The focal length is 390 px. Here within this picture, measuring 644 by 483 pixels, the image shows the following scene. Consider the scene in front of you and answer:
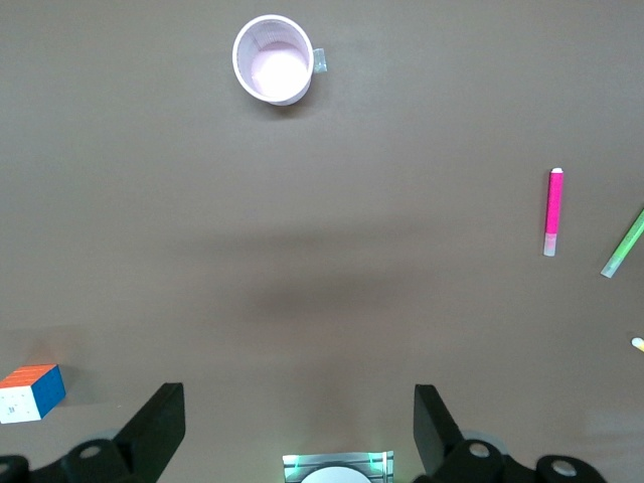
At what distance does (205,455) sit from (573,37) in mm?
866

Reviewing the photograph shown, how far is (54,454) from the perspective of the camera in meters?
0.673

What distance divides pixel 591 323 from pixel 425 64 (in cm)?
49.6

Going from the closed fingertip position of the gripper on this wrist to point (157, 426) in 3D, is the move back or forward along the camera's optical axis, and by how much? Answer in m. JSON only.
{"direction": "back", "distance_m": 0.038}

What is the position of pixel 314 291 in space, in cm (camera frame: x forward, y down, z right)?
(60.7, 7.1, -1.7)

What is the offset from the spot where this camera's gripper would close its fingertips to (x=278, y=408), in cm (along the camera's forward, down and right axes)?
(50.1, 21.6, -7.0)

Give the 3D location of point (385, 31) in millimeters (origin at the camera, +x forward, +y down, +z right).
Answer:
(508, -281, 80)

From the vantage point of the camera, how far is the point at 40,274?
0.584 metres

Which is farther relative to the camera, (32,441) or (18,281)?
(32,441)

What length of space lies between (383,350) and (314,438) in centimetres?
20.8

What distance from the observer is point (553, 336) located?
0.644m

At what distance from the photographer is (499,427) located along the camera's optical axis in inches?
27.23

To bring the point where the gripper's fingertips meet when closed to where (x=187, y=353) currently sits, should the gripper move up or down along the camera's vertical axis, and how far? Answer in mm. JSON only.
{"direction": "down", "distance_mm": 113}

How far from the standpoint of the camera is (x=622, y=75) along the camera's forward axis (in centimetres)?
53.2

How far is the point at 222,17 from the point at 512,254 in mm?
532

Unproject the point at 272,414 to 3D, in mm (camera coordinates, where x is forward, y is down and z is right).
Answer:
(669, 290, -91)

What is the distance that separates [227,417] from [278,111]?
1.668ft

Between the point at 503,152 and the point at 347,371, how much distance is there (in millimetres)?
418

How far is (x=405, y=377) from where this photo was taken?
0.656m

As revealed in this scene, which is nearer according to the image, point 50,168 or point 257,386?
point 50,168

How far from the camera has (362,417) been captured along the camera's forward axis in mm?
675

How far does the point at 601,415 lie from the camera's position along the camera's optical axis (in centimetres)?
69.2

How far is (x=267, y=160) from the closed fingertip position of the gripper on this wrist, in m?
0.433

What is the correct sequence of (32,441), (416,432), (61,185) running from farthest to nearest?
(32,441), (61,185), (416,432)

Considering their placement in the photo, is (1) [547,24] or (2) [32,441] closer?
(1) [547,24]

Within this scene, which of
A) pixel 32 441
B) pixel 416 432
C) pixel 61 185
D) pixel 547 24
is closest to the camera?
pixel 416 432

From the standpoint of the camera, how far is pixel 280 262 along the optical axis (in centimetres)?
59.2
